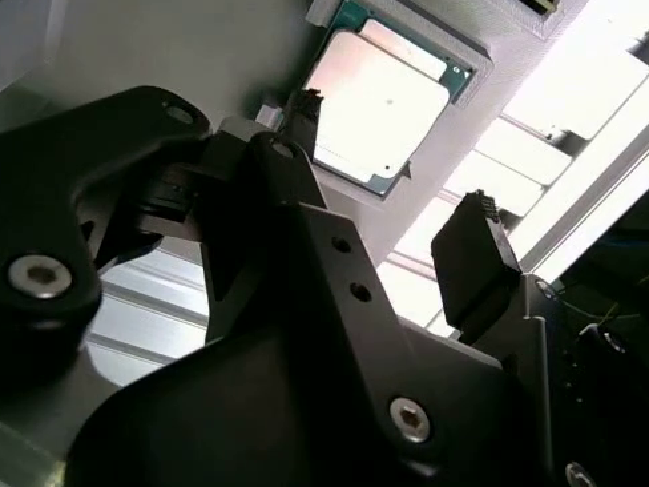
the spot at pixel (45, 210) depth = 7.4 cm
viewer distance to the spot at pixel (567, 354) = 10.1 cm
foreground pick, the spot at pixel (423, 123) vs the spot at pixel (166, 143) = The spot at pixel (166, 143)
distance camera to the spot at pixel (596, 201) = 21.4 cm
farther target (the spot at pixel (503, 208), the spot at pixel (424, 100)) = The spot at pixel (503, 208)
